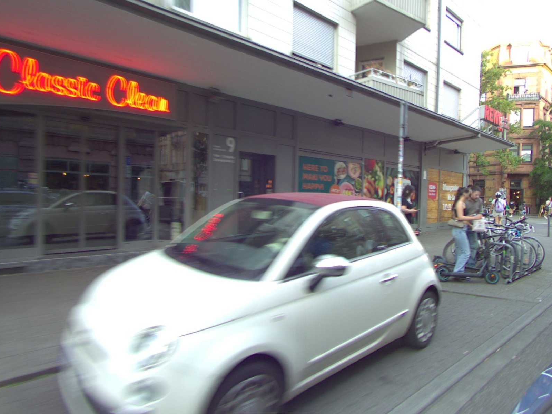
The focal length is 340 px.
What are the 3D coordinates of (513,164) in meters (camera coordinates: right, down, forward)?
(22.26, -3.83, 31.87)

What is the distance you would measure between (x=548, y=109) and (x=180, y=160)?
149 feet

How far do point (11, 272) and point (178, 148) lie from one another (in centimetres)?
372

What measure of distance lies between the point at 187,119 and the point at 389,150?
727cm

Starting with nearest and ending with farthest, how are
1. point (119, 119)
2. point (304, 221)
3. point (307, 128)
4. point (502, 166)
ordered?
point (304, 221)
point (119, 119)
point (307, 128)
point (502, 166)

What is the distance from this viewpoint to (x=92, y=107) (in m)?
5.82

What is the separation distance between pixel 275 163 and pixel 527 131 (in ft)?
128

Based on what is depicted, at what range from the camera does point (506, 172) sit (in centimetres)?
3699

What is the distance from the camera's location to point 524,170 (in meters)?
36.3

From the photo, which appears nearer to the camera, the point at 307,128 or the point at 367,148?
the point at 307,128

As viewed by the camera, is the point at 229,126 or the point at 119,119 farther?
the point at 229,126

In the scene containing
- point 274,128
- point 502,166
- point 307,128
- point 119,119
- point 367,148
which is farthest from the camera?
point 502,166

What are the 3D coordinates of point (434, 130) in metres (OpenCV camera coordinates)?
(5.35, -2.49, 11.49)

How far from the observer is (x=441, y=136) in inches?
496

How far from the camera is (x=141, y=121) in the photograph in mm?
6714

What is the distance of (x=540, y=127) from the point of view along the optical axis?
112 feet

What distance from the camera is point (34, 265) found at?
5.43m

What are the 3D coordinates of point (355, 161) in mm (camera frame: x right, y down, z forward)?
(2445, -1325, 10448)

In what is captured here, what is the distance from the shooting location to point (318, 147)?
937cm

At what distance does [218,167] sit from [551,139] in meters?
37.8

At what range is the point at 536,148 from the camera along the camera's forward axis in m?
35.9

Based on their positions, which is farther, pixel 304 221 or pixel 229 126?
pixel 229 126

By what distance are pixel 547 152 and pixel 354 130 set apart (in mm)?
35814
